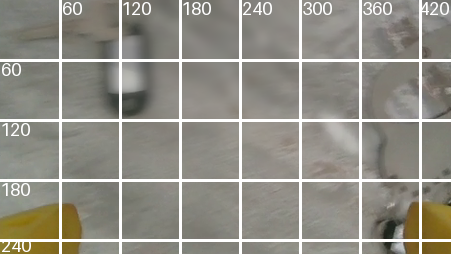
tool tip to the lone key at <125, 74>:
119 millimetres.
